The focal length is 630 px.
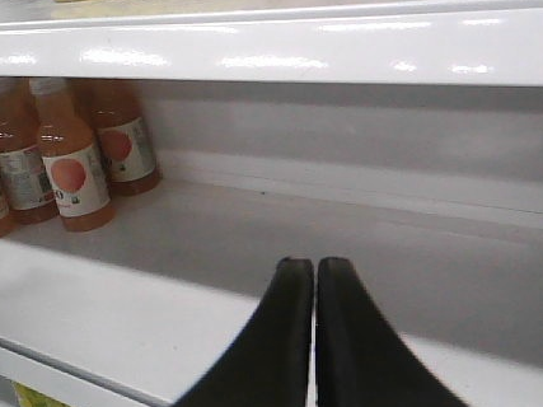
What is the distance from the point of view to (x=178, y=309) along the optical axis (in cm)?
63.1

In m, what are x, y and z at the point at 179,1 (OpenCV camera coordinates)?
(-0.056, -0.123, 0.380)

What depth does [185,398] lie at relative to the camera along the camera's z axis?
7.6 centimetres

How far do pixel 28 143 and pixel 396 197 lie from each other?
0.464 metres

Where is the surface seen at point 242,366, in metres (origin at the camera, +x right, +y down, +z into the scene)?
(-0.004, 0.020, 0.082)

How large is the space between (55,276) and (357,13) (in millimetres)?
569

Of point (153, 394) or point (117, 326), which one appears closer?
point (153, 394)

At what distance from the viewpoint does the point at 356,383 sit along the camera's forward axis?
0.077m

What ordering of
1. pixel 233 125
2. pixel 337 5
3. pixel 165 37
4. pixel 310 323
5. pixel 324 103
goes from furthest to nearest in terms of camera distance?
pixel 233 125 > pixel 324 103 > pixel 165 37 > pixel 337 5 > pixel 310 323

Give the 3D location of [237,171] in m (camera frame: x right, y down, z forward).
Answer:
(-0.047, -0.044, 0.852)

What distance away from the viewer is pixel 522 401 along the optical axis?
0.446m

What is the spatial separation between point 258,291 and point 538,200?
0.296 metres

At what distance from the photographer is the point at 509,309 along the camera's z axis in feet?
1.766

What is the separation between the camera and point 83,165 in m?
0.787

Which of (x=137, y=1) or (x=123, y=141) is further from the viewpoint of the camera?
(x=123, y=141)

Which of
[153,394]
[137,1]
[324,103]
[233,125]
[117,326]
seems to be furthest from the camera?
[233,125]

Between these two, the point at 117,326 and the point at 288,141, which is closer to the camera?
the point at 117,326

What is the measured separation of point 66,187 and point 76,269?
0.366 feet

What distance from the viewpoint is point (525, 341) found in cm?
50.0

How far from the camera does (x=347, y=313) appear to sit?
9.4cm

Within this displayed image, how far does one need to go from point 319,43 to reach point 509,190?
1.404 ft

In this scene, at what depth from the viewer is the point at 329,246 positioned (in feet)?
2.237

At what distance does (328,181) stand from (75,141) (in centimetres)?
31.1
